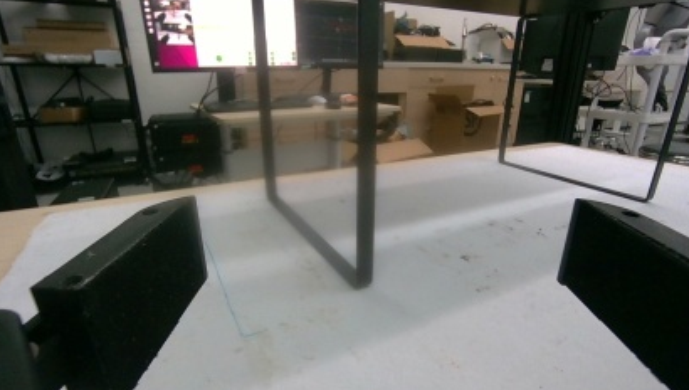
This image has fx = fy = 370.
### Depth estimate for pixel (79, 96), please.
1) 3.0 feet 2) 4.2 feet 3) 8.5 feet 4) 6.0 feet
3) 8.5 feet

### Which has the lower depth value, pixel (165, 345) or pixel (301, 195)?
1) pixel (165, 345) 2) pixel (301, 195)
1) pixel (165, 345)

### Pixel (305, 41) is how far from the camera?
1) 19.5 feet 2) 5.5 feet 3) 36.7 feet 4) 10.3 feet
2) 5.5 feet

### Please report the distance between the lens and pixel (573, 345).
1) 1.1 feet 2) 0.6 feet
2) 0.6 feet

### Give me the depth of pixel (226, 145).
1) 8.6 feet 2) 5.4 feet
2) 5.4 feet

